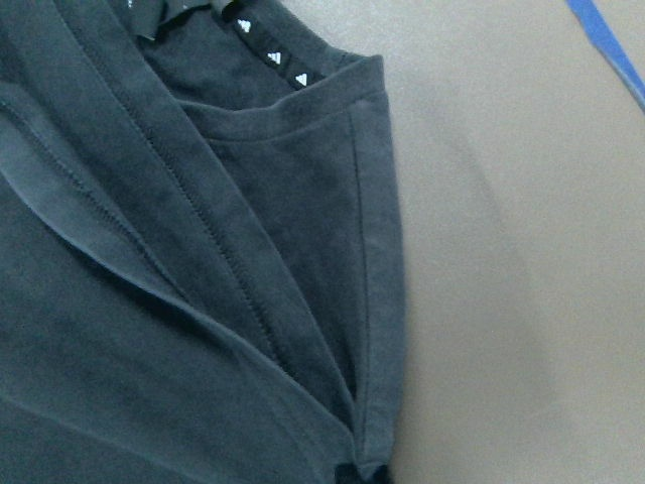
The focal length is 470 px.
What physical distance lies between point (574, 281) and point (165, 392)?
6.82 inches

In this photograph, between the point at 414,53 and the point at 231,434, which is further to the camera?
the point at 414,53

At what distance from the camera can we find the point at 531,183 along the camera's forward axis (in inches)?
7.77

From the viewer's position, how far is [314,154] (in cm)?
20.7

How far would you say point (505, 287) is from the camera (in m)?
0.194

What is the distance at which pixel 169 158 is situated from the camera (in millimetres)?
210

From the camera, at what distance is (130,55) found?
0.715 feet

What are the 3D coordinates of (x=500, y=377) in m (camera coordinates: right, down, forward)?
(0.072, 0.056, 0.191)

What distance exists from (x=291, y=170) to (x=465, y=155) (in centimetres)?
7.6

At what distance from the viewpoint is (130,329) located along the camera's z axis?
0.196 meters

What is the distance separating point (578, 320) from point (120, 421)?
190 mm

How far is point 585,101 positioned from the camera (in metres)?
0.199

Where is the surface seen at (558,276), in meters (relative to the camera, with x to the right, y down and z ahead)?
(0.097, 0.015, 0.192)

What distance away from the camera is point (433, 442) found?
0.625 feet

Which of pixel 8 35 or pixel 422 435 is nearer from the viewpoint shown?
pixel 422 435

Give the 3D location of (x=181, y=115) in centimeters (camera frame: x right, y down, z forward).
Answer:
(-6.5, -5.7, 21.3)

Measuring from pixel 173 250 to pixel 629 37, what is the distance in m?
0.217

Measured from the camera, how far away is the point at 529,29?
0.671ft

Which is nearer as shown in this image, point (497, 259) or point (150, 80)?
point (497, 259)

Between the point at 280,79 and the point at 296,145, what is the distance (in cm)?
3.4
